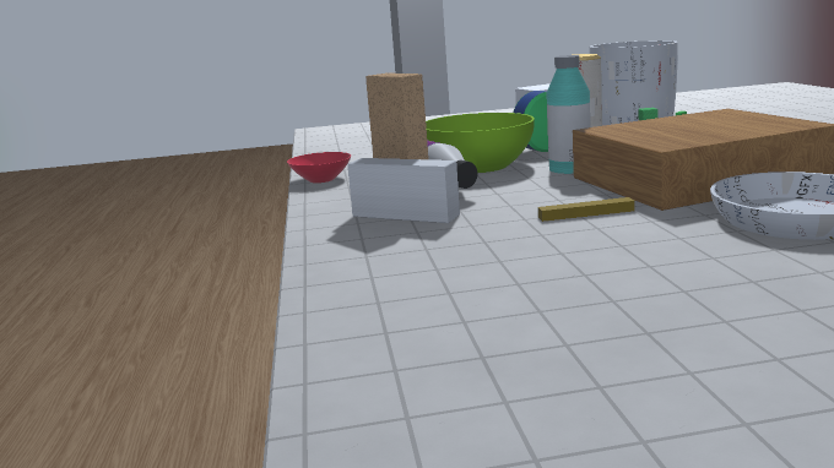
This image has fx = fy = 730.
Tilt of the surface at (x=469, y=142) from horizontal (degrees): 77°
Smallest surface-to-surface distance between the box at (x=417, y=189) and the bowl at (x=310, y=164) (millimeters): 135 mm
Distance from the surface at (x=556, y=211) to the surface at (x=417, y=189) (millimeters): 139 mm
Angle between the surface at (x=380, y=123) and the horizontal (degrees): 90°
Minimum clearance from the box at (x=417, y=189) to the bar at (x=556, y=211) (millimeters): 81 mm
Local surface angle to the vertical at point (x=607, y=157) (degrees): 0°
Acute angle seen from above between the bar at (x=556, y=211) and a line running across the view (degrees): 7°
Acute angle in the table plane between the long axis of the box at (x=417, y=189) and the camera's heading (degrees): 62°
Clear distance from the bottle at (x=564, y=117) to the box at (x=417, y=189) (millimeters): 202 mm
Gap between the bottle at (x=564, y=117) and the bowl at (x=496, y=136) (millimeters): 21 mm
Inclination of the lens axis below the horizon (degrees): 17°
